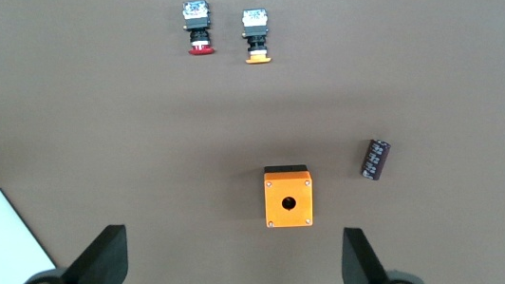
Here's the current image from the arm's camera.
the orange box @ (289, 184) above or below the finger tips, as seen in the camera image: above
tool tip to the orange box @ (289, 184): 16 inches
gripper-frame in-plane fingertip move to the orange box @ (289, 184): right: 2 inches, then down: 4 inches
